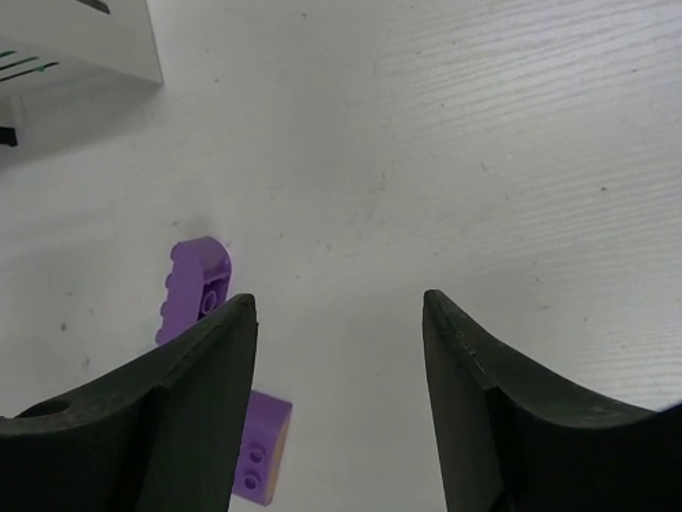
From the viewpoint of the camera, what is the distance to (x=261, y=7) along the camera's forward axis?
11.22 inches

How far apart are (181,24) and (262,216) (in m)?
0.117

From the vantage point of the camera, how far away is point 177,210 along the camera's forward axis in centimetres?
31.6

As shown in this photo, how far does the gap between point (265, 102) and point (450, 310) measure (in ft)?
0.668

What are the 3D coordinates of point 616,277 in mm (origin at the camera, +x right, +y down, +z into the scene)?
(133, 11, 256)

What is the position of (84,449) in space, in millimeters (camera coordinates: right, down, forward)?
(-26, 20, 57)

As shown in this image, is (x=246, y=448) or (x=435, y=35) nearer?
(x=435, y=35)

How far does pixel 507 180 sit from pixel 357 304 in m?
0.101

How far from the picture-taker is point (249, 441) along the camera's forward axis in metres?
0.301

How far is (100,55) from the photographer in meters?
0.258

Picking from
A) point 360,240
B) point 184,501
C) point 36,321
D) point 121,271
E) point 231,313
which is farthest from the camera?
point 36,321

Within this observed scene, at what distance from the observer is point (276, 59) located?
28.7 cm

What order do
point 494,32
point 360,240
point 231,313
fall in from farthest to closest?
point 360,240 → point 494,32 → point 231,313

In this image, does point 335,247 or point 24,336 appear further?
point 24,336

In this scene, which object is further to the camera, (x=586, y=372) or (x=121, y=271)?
(x=121, y=271)

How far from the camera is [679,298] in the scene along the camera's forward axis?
250mm

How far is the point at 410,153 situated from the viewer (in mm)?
274

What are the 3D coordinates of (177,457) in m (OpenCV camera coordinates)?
(-0.025, 0.031, 0.085)

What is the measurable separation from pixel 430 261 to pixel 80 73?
8.63 inches

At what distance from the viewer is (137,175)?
12.59 inches

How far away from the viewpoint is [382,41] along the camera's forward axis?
0.270m

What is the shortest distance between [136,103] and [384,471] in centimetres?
25.2

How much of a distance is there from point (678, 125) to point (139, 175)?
0.285 m
